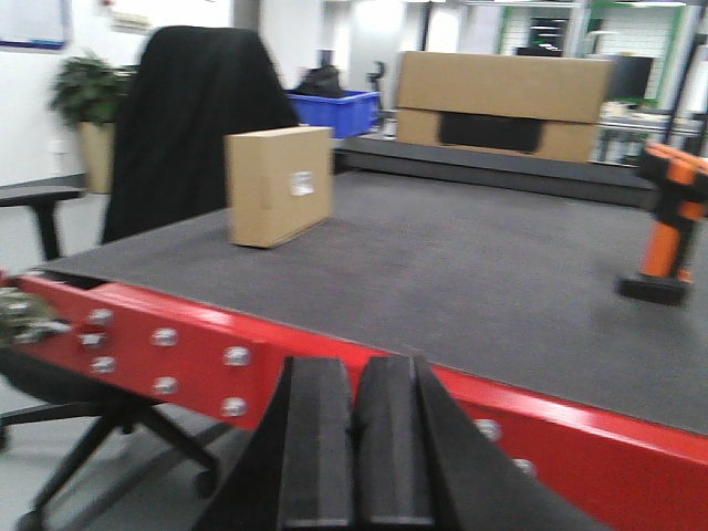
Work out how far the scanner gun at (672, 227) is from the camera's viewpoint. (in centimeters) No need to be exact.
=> Roughly 61 centimeters
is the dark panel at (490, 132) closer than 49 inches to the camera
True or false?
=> False
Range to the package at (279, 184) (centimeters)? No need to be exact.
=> Roughly 69 centimeters
